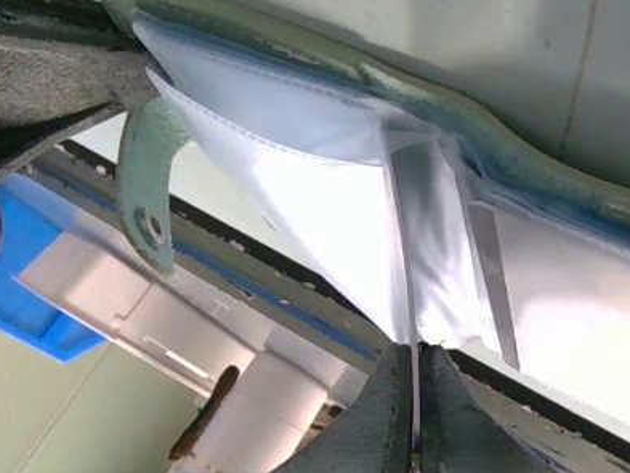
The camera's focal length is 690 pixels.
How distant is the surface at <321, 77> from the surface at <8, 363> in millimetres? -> Approx. 1593 mm.
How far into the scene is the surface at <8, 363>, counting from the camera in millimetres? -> Approx. 1543 mm.
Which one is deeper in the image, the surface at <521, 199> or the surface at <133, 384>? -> The surface at <133, 384>.
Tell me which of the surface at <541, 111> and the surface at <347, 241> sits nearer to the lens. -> The surface at <541, 111>.
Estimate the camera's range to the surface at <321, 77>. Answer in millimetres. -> Approx. 112 mm.
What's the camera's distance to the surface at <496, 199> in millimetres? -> Approx. 99 mm.
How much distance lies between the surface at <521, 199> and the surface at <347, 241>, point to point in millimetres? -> Approx. 60 mm.
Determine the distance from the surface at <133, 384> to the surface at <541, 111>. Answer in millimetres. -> Approx. 1837 mm.
